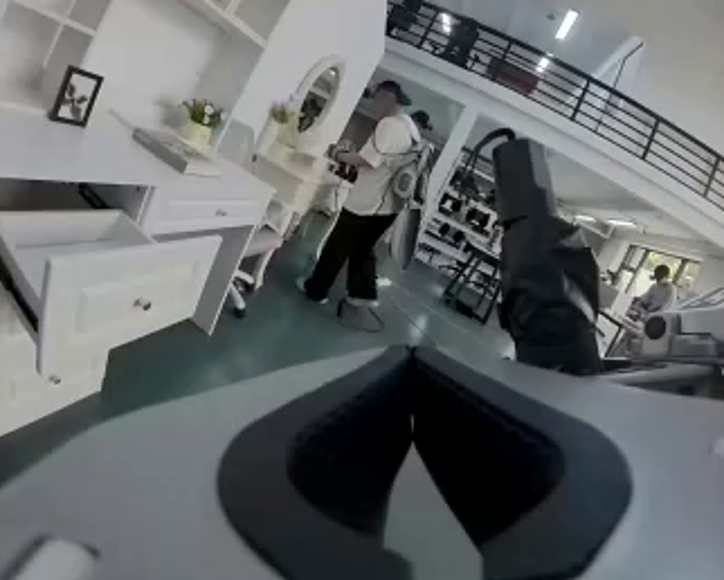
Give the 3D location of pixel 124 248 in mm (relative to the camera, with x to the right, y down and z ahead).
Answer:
(-406, -49, 538)

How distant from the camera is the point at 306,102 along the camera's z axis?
2387 millimetres

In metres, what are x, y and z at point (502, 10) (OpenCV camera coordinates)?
(2.291, -4.559, 4.009)

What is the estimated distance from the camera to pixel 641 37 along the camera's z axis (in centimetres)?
324.6

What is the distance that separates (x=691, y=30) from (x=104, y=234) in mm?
7308

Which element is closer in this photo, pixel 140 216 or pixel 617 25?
pixel 140 216

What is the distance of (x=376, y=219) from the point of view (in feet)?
8.11

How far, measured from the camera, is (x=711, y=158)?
3.54 meters

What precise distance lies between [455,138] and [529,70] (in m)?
1.67

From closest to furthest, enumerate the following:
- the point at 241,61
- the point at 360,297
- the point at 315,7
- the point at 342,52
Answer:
the point at 241,61 < the point at 315,7 < the point at 342,52 < the point at 360,297

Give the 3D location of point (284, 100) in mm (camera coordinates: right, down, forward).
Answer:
(-558, -1231, 2014)

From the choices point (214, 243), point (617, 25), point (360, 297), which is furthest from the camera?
point (617, 25)

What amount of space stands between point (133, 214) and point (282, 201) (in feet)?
4.24

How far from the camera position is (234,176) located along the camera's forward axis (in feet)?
4.02

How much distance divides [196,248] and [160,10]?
1.04 metres

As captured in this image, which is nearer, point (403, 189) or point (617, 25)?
point (403, 189)

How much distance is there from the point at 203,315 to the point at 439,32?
519.3cm

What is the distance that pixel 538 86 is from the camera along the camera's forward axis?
13.271ft

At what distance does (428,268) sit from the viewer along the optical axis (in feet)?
15.53

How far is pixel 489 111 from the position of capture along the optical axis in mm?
4151

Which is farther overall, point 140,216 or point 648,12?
point 648,12

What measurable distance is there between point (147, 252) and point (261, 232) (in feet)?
4.53

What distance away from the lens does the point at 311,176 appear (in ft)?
7.14
